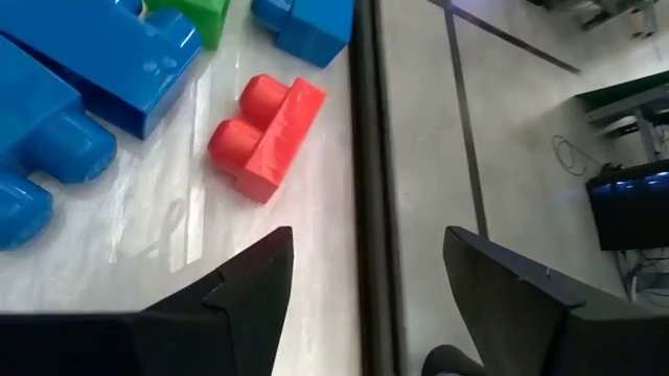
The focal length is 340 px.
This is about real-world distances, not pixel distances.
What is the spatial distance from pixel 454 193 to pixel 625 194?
1.366 m

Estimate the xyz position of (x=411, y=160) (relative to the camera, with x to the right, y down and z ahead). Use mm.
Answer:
(337, -113, 1466)

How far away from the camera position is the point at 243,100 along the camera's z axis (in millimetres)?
185

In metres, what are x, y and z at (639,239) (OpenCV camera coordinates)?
(1.865, 0.327, 2.036)

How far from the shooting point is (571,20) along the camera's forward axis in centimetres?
277.5

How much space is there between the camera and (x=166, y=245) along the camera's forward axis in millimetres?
164

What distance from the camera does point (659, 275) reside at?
2.227 metres

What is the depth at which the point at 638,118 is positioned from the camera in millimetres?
2298

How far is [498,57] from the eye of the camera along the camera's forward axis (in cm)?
207.0

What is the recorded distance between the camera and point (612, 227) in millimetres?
2132

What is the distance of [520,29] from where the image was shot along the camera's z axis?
230.2 cm

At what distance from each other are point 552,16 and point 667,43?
174.1 centimetres

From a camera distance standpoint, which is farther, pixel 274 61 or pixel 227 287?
pixel 274 61

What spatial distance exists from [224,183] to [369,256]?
0.095 meters

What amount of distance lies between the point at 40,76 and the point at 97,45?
2.5 cm

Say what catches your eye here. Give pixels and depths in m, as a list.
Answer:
- dark frame rail [365,157]: 0.222 m
- red block [266,136]: 0.173 m

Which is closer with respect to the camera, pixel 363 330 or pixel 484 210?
pixel 363 330

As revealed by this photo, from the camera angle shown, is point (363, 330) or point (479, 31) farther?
point (479, 31)
